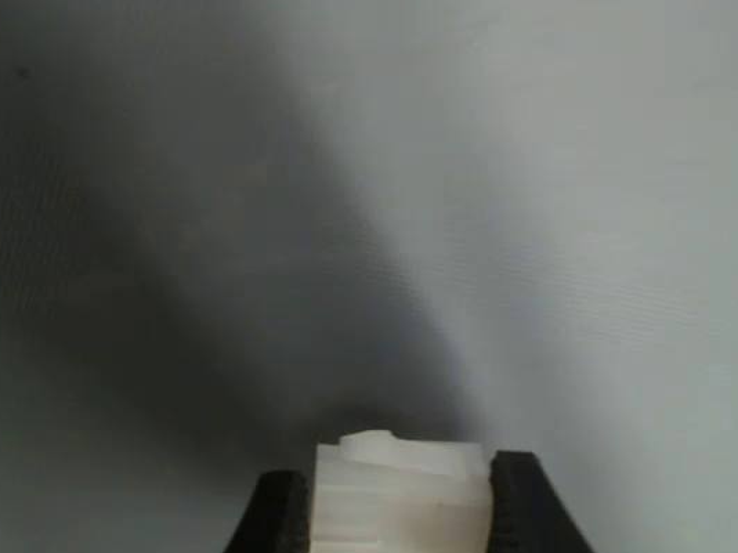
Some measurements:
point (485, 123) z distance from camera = 11 cm
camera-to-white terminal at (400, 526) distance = 11 cm
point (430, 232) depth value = 12 cm
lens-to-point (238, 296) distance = 12 cm
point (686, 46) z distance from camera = 11 cm
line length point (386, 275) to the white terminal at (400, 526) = 3 cm
